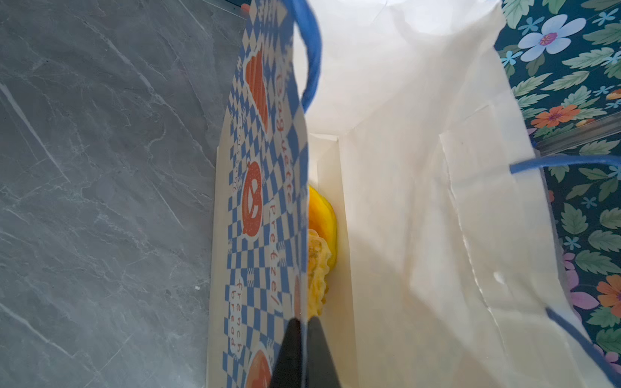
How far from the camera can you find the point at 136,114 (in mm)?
310

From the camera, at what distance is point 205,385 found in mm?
275

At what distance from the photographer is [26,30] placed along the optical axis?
284mm

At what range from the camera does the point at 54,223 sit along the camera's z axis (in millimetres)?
256

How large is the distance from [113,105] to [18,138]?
0.093m

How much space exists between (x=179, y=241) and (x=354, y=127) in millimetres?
245

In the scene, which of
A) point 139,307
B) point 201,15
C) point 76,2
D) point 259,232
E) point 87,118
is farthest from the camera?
point 201,15

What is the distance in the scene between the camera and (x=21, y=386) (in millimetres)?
222

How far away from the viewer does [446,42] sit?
167 millimetres

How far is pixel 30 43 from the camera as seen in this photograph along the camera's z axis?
0.282 meters

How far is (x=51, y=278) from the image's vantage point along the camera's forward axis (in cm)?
24.5

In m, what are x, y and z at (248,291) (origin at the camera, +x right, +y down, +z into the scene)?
(-0.037, 0.055, 0.152)

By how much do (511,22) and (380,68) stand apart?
40.4 cm

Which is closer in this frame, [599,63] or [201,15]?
[201,15]

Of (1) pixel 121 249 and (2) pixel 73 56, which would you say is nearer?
(1) pixel 121 249

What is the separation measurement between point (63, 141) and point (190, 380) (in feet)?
0.926

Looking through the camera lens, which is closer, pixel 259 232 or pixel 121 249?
pixel 259 232

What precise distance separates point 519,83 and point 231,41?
0.603 metres

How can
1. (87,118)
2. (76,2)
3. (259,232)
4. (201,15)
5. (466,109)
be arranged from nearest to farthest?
(259,232) → (466,109) → (87,118) → (76,2) → (201,15)

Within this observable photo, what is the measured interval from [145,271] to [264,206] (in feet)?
0.767

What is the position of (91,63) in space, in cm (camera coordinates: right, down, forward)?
(-27.1, -15.2, 30.3)

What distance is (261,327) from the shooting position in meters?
0.127

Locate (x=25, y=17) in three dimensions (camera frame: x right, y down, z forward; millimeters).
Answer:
(-336, -196, 287)
